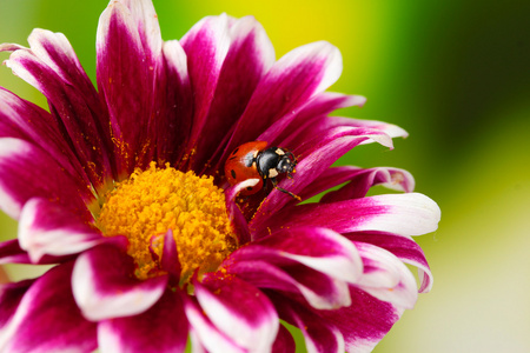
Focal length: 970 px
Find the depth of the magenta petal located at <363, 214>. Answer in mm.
The depth is 79 mm.
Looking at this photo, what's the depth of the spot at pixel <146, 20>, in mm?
About 86 mm from the camera.
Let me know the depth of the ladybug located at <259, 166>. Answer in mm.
Maybe 85 mm.
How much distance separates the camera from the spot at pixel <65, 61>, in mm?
84 mm.
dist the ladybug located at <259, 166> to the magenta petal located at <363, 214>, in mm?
It's about 11 mm.
